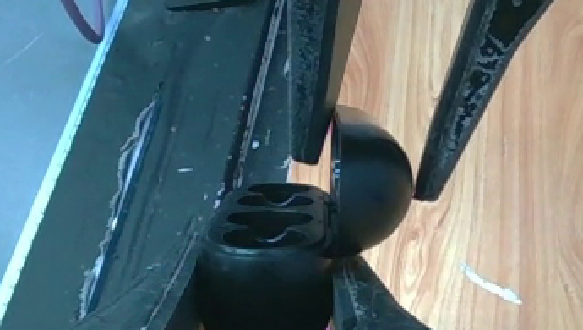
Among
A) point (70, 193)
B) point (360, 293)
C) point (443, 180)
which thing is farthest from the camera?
point (70, 193)

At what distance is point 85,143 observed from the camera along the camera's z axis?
18.64 inches

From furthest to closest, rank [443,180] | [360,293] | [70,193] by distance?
[70,193], [443,180], [360,293]

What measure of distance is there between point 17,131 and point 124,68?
0.281ft

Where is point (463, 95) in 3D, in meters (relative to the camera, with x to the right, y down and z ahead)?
(0.030, -0.012, 0.125)

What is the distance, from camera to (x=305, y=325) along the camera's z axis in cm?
9.8

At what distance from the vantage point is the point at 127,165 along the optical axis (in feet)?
1.471

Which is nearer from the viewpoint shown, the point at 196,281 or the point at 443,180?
the point at 196,281

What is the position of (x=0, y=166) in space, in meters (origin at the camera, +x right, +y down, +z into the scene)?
(-0.195, 0.001, 0.489)

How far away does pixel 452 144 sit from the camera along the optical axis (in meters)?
0.133

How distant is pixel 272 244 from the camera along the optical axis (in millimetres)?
119

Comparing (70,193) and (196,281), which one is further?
(70,193)

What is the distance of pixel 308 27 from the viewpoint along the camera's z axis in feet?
0.411

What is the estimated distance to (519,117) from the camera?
38.2 cm

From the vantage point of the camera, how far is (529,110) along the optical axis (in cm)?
38.1

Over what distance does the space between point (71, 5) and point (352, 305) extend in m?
0.460

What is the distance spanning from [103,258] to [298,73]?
0.303m

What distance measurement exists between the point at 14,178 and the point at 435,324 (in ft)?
0.969

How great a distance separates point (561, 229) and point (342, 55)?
23.9 cm

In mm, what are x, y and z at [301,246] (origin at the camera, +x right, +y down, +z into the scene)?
(2, 13, 117)

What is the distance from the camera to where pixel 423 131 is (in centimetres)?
39.6

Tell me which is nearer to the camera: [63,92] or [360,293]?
[360,293]

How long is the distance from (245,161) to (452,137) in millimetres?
301
